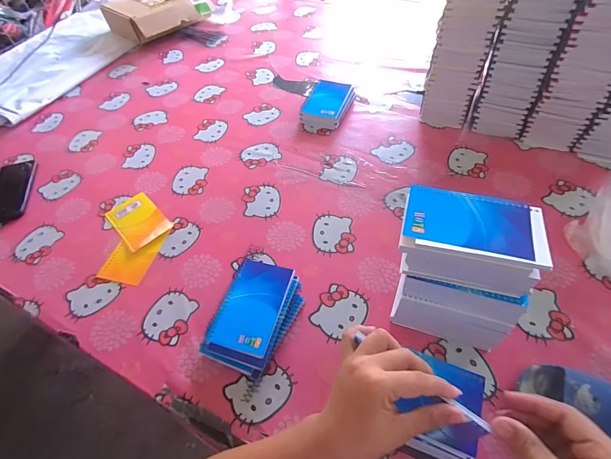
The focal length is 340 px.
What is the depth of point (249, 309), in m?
0.473
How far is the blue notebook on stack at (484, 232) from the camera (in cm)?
37.5
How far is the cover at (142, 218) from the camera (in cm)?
63.1
